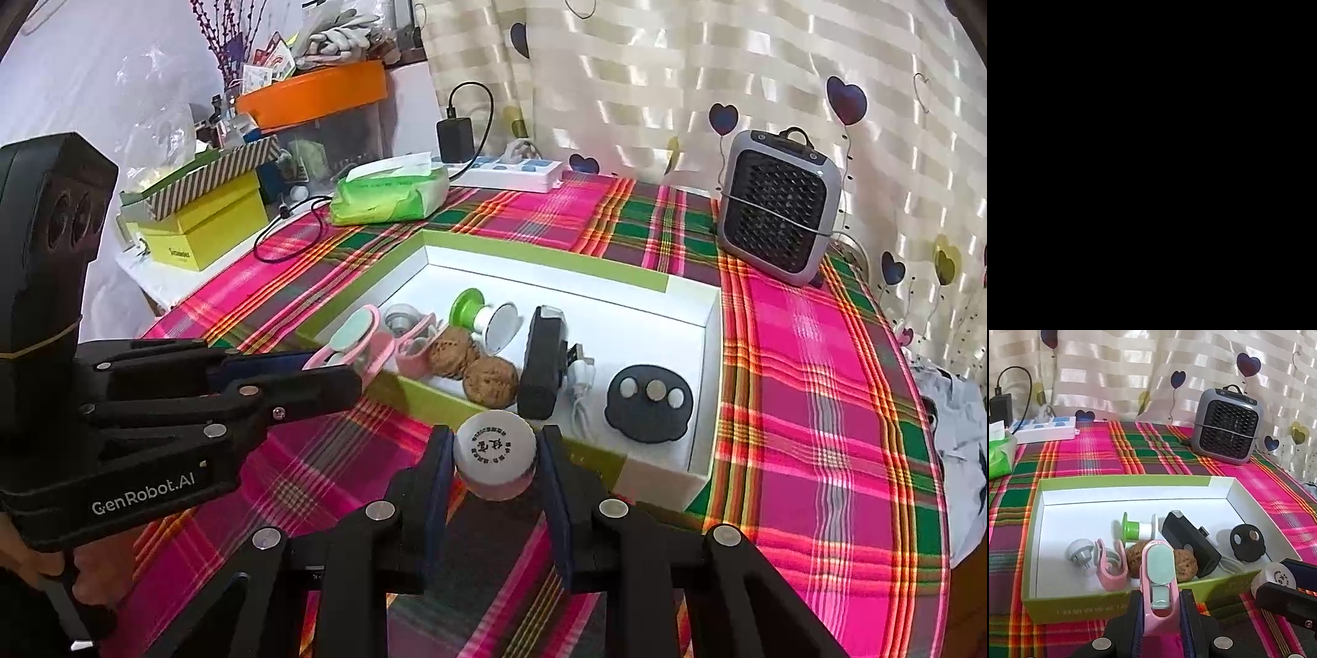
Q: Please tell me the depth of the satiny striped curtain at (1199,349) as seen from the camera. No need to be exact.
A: approx. 19 inches
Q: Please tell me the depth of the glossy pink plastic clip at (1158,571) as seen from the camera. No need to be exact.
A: approx. 5 inches
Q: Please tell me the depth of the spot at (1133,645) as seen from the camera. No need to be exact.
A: approx. 3 inches
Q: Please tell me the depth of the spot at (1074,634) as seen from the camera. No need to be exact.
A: approx. 6 inches
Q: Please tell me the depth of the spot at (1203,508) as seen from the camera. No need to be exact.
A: approx. 12 inches
